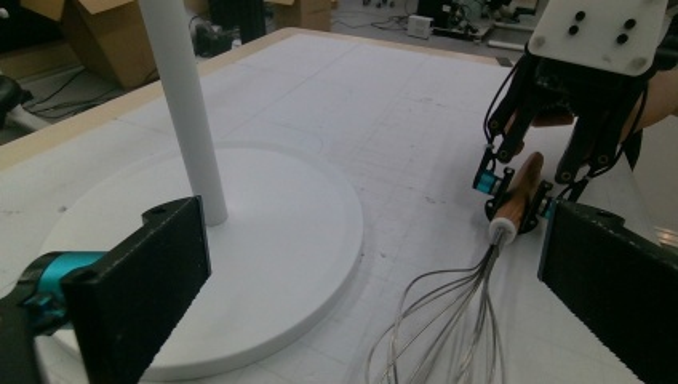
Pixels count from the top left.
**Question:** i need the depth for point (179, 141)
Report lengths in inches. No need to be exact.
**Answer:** 8 inches.

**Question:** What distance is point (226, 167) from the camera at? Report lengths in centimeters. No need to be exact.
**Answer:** 29 centimeters.

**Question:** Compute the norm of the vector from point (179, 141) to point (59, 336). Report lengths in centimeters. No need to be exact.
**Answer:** 11 centimeters.

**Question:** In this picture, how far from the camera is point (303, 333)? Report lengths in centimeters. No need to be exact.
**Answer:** 19 centimeters.

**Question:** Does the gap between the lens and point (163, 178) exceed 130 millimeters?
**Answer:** Yes.

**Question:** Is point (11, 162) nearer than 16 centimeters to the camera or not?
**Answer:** No.

